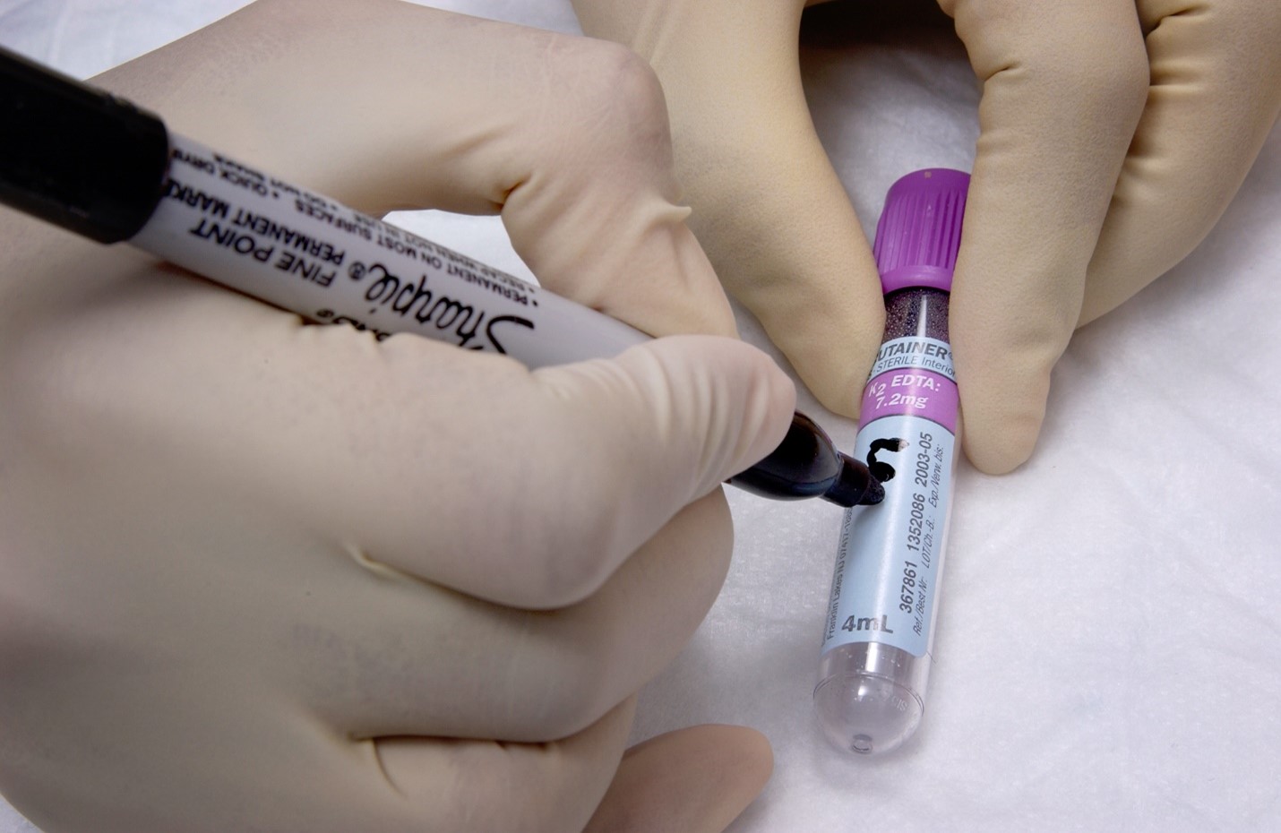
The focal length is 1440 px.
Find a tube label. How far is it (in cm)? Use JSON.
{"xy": [907, 508], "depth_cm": 18.4}
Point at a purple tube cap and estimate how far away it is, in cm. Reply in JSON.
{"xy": [921, 229], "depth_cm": 19.9}
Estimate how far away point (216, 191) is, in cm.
13.4
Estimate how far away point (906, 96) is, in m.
0.228
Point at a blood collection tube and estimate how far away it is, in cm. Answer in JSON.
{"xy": [911, 481], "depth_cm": 18.5}
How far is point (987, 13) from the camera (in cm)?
19.1
